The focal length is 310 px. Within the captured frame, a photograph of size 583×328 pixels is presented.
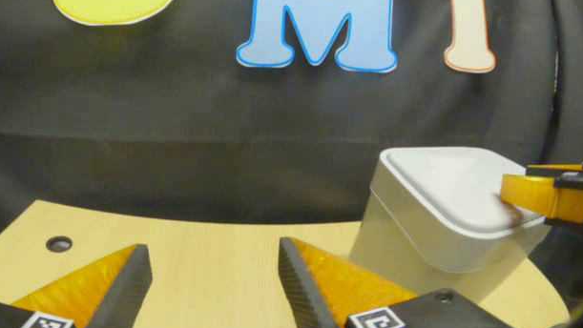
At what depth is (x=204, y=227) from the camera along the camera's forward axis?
66.0 cm

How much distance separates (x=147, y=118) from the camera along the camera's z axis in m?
0.580

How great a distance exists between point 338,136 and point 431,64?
0.328 meters

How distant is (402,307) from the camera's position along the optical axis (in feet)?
0.284

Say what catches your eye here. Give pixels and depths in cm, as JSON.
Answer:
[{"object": "worktop", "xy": [191, 297], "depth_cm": 46.7}]

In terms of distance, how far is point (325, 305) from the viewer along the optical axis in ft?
0.331

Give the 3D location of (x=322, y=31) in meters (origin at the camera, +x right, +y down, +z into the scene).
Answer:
(0.077, -0.307, 0.587)

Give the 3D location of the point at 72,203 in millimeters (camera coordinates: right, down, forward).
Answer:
(-533, 140, 622)

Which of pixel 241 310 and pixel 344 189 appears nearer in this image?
pixel 241 310

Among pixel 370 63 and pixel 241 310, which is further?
pixel 370 63

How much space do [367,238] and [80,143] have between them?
61.7 centimetres

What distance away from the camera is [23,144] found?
1.698ft

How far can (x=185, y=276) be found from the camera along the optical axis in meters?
0.510

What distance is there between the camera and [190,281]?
0.501 meters

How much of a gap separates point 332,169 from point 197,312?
47.9cm

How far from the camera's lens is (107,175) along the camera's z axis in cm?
61.4

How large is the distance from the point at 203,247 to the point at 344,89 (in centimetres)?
49.3

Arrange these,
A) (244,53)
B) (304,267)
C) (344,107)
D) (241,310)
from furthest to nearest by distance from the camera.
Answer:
(344,107) > (244,53) > (241,310) > (304,267)
